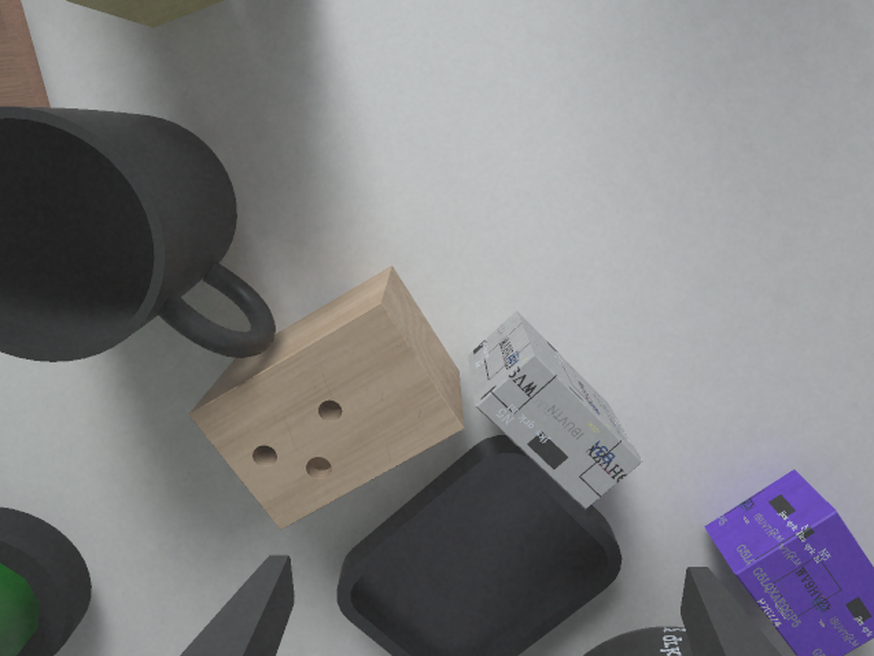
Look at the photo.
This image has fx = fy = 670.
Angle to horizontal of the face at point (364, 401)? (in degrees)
0
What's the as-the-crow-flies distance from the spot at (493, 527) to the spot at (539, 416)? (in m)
0.106
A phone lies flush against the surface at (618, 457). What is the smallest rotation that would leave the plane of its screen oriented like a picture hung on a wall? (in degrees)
90
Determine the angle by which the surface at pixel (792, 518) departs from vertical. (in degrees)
0
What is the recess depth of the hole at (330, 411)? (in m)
0.012
